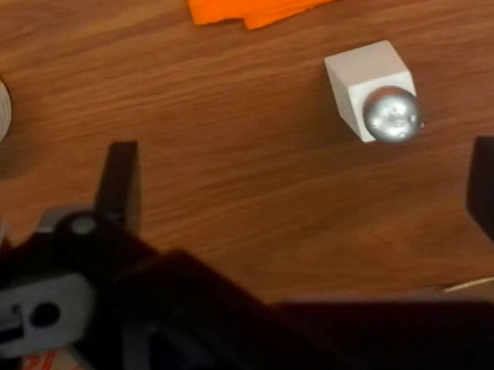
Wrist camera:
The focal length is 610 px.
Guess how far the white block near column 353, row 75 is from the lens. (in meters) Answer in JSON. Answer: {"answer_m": 0.307}
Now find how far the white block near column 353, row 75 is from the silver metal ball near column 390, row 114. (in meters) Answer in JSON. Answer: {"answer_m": 0.032}
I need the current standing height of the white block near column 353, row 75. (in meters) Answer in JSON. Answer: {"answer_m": 0.053}
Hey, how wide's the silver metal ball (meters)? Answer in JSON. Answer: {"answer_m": 0.026}
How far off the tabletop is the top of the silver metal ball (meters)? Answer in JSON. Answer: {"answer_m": 0.068}
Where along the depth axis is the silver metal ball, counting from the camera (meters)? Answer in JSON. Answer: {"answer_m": 0.284}
